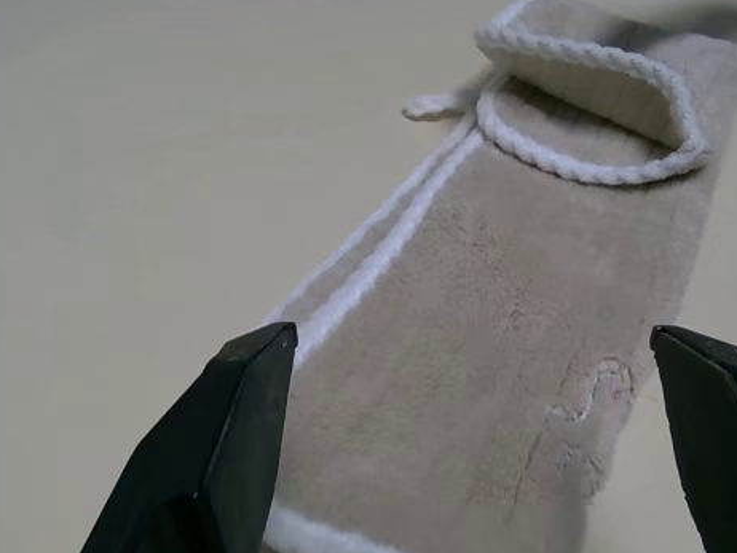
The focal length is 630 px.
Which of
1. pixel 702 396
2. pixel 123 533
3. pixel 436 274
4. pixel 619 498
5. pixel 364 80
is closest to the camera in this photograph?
pixel 123 533

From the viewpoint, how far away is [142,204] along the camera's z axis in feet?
1.02

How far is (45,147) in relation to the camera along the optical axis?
13.92 inches

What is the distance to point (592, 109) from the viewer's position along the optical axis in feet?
1.07

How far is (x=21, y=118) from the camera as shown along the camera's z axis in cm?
37.7

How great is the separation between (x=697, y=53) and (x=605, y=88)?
140mm

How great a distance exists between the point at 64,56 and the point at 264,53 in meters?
0.13

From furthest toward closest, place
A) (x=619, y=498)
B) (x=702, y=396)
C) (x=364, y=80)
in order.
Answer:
(x=364, y=80) → (x=619, y=498) → (x=702, y=396)

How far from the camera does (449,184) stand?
0.31 meters

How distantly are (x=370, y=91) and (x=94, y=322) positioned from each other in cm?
21.3

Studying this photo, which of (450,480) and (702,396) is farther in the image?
(450,480)

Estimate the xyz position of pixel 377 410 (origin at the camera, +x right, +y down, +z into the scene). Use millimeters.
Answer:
(3, 46, 216)

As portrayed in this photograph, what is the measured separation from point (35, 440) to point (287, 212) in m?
0.14

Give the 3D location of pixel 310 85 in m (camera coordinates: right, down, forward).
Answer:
(-0.035, -0.118, 0.393)

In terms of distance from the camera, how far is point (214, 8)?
49.0cm

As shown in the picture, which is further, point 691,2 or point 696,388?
point 691,2

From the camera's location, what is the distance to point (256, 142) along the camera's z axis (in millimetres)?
347

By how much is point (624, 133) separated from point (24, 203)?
0.30 meters

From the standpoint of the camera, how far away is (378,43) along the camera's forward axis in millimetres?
435

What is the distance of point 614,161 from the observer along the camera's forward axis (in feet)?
1.02

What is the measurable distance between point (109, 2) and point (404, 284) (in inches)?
15.53

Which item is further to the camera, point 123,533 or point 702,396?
point 702,396

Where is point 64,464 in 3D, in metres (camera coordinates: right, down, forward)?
(-0.098, 0.061, 0.210)
